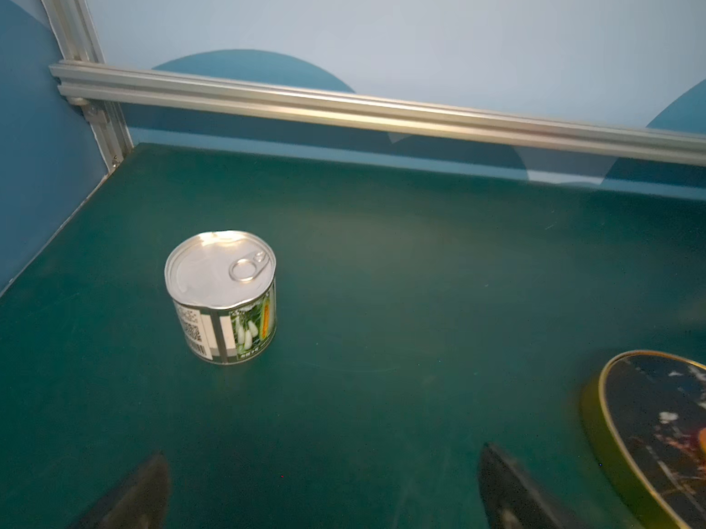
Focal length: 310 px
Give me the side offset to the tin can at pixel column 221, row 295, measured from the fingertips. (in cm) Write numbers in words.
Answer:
Six centimetres to the left.
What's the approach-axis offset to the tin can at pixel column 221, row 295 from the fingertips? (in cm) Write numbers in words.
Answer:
Eleven centimetres.
